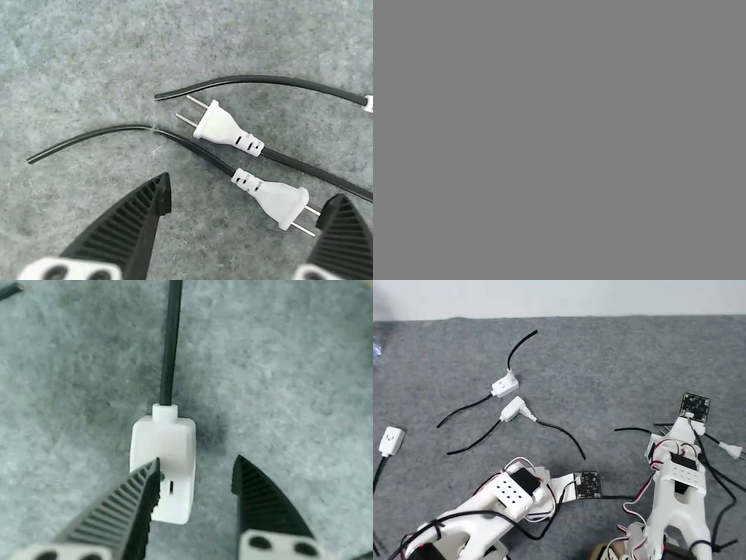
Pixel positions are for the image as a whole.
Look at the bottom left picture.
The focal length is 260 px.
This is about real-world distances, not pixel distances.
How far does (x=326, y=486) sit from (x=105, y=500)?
0.363 feet

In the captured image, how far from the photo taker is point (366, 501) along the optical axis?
0.14m

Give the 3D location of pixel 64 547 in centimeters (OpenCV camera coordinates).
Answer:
(-3.3, 3.5, 7.3)

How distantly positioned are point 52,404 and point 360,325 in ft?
0.48

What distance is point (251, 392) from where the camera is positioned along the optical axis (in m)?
0.12

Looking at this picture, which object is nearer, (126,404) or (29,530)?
(126,404)

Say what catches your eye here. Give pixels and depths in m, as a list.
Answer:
- white block socket (166,450): 0.124 m

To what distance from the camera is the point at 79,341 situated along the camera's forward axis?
0.12 meters

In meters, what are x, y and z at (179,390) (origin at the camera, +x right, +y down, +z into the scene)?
(-0.003, -0.014, 0.127)

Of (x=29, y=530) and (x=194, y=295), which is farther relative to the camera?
(x=29, y=530)

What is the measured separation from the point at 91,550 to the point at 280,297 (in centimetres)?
11.7

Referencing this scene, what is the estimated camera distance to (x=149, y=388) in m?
0.13

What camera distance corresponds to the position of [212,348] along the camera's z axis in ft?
0.39

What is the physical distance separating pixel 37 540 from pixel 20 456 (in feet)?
0.18

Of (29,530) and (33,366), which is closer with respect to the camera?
(33,366)

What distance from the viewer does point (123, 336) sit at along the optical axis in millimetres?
121

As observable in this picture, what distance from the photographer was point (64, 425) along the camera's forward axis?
136 millimetres

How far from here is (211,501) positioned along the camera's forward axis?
0.14m
